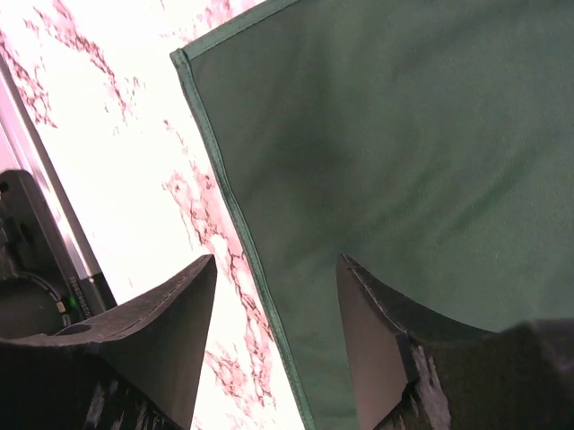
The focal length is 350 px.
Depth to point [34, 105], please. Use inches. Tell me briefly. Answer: Somewhere near 9.1 in.
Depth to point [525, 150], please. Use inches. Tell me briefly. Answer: Somewhere near 6.8 in.
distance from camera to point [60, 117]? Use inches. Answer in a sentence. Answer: The camera is 9.0 in from point [60, 117].
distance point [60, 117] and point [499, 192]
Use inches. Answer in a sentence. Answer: That's roughly 10.5 in.
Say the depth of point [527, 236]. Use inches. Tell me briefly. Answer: Depth: 7.0 in.
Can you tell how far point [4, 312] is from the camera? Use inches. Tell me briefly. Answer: Maybe 8.2 in.
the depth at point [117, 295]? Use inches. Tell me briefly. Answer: Depth: 9.5 in.
